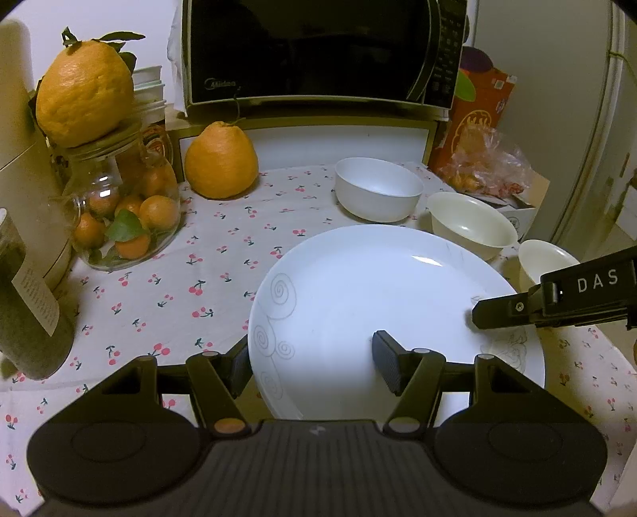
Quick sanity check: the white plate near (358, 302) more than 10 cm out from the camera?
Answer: Yes.
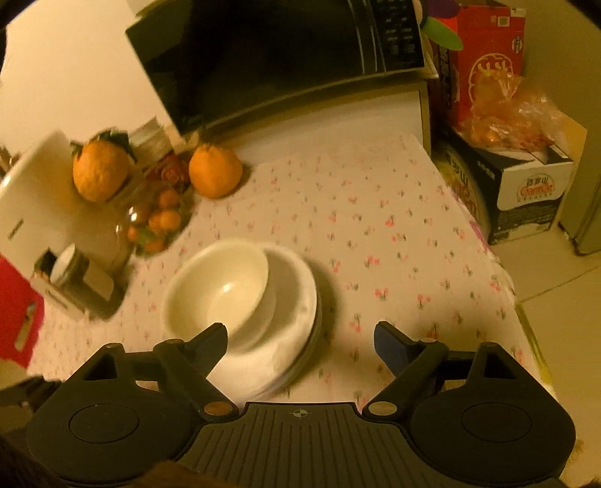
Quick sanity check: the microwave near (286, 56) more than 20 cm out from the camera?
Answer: Yes.
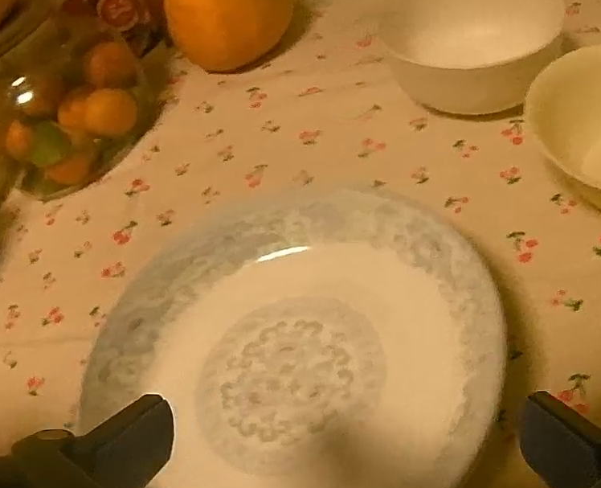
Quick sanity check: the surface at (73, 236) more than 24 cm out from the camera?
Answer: Yes.
